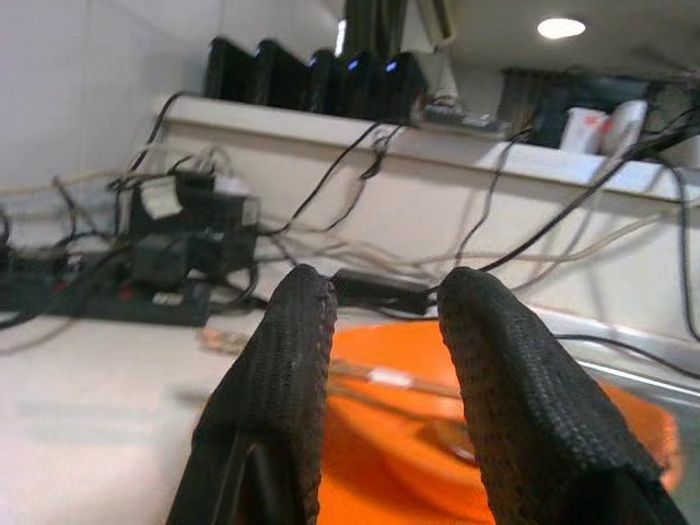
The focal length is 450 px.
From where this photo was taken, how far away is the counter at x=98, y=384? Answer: 30.3 centimetres.
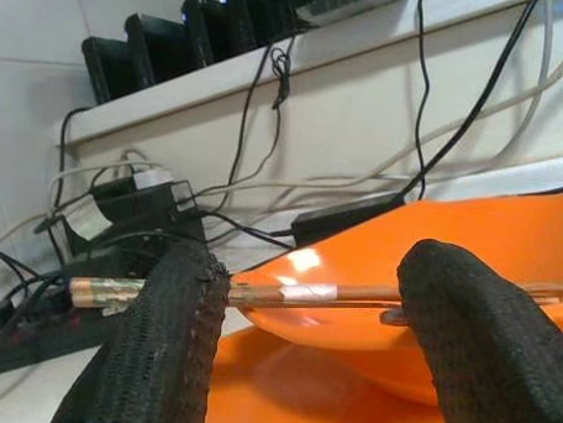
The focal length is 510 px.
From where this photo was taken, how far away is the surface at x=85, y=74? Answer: 84.2 centimetres.
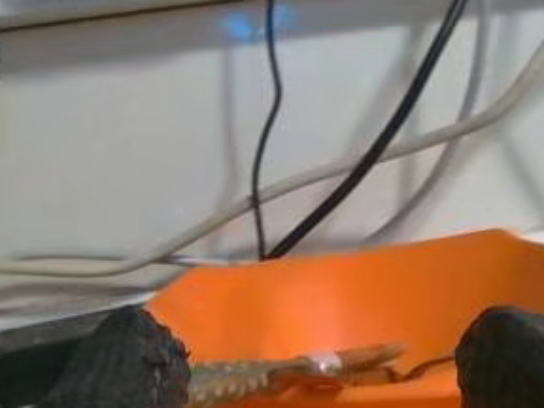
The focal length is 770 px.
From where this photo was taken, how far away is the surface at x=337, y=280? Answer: 36.4 centimetres.
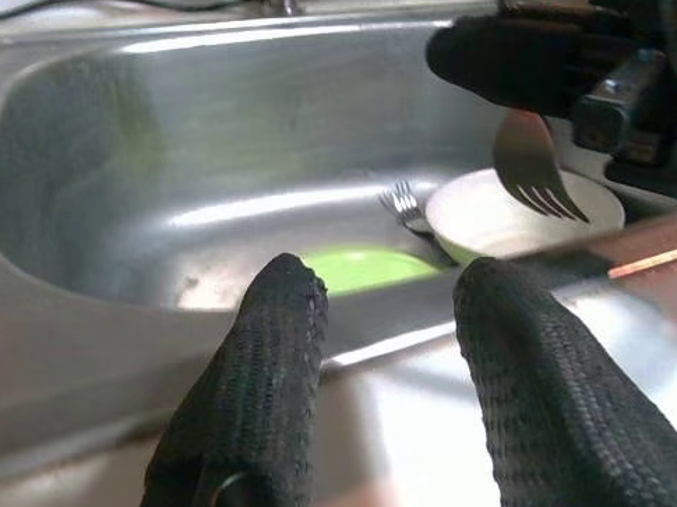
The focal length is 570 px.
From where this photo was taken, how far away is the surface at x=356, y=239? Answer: 51.8 centimetres.
